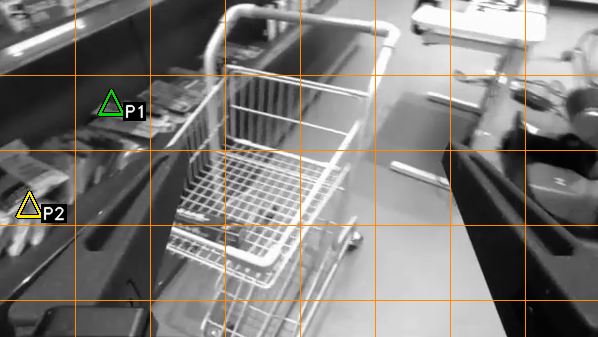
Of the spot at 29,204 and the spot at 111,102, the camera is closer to the spot at 29,204.
